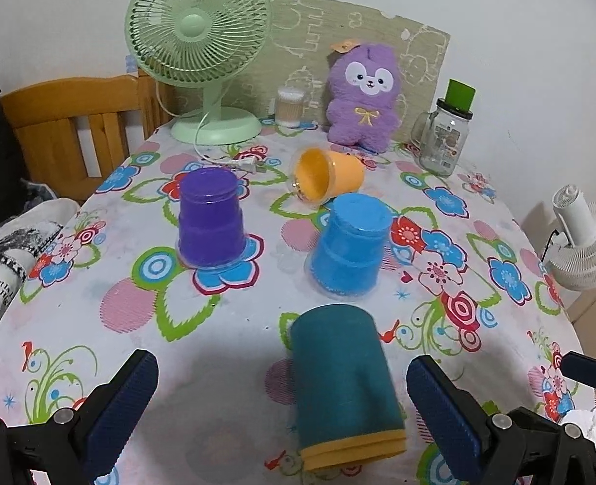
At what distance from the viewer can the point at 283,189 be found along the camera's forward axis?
400 millimetres

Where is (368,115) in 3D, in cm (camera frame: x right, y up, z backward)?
(13.0, 23.2, -50.2)

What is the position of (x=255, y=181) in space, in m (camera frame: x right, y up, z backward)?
(-0.058, 0.085, -0.408)

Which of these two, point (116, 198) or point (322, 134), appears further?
point (322, 134)

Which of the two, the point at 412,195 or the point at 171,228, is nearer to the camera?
the point at 171,228

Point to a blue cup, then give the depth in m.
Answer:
[348, 243], 0.239 m

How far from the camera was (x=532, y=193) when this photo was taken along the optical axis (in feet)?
2.210

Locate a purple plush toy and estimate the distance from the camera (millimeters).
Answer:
[366,97], 488 millimeters

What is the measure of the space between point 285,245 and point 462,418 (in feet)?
0.864

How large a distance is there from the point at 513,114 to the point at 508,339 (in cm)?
59.1

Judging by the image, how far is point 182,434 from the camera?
163mm

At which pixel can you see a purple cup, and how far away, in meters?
[209, 224], 0.251 meters

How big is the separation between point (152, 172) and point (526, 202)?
3.085 ft

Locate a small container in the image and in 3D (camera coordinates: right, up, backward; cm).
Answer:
[290,107], at (-1.2, 27.1, -55.8)

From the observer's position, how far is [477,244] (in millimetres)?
379

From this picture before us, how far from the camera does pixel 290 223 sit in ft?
1.136

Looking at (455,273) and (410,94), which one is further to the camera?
(410,94)

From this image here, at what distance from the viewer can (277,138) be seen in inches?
20.91

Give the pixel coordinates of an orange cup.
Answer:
(327, 175)

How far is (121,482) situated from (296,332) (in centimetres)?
16.8

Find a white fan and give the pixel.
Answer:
[585, 243]

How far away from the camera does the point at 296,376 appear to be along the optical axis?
183 millimetres

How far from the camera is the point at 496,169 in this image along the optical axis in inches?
25.58
